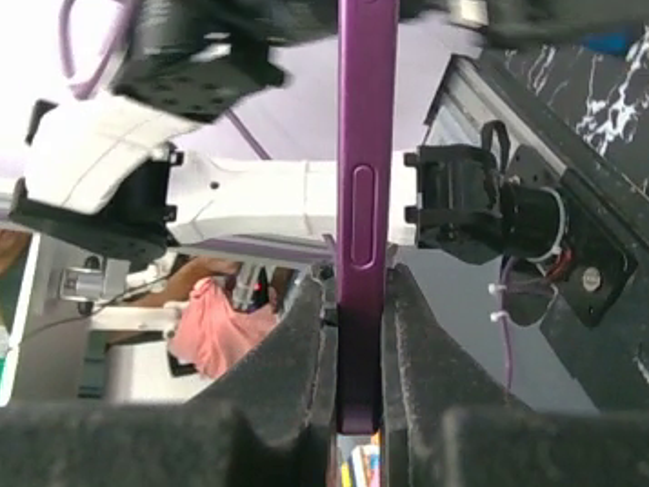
Q: What's the distance to the point at x=635, y=315 from the camera position?
A: 20.4 inches.
Q: Can you tell me which is farther away, the point at x=24, y=95 or the point at x=562, y=318?
A: The point at x=24, y=95.
Q: Which one's further back, the point at x=546, y=331 or the point at x=626, y=313?
A: The point at x=546, y=331.
